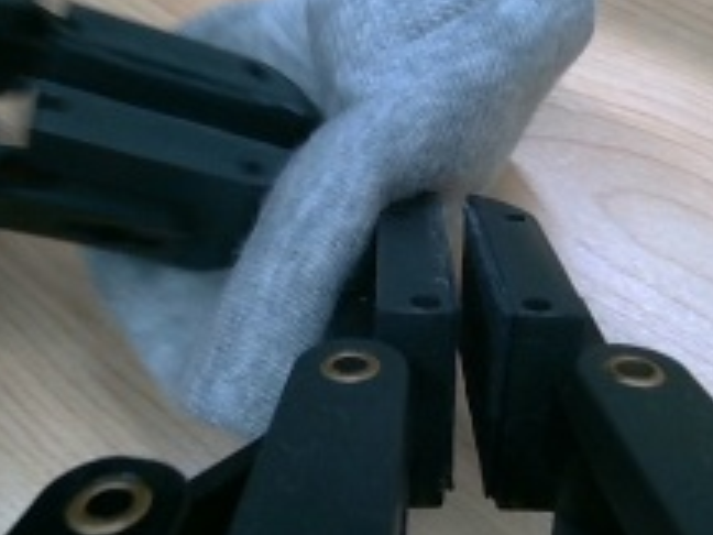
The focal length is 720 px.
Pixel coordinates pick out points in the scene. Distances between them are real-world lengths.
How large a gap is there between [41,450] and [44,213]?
0.055m

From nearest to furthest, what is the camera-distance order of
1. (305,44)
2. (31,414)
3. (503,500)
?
(503,500) < (305,44) < (31,414)

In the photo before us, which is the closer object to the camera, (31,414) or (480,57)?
(480,57)

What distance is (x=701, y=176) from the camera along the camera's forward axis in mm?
130

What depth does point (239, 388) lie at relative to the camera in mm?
87

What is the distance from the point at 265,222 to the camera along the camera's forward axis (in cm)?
8.9

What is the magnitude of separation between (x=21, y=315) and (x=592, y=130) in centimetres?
11.5

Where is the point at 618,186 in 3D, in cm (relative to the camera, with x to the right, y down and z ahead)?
(4.9, -1.5, 13.1)

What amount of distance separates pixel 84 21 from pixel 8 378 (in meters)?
0.068

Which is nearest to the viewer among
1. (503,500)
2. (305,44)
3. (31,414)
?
(503,500)

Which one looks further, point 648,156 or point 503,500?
point 648,156

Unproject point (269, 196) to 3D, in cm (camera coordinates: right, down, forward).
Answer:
(-1.1, -0.9, 9.3)

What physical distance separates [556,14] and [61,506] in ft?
0.245

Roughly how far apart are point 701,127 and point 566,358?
0.087m

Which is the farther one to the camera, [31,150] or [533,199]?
[533,199]

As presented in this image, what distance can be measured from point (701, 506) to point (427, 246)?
4.0cm

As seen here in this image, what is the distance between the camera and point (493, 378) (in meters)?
0.072

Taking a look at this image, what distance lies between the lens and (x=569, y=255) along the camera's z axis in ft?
0.415

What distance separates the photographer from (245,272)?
0.291ft

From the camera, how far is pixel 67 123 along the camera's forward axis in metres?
0.084

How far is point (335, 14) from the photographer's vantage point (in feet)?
0.303

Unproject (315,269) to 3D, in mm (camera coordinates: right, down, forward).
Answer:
(-5, 0, 85)

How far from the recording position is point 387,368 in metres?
0.066
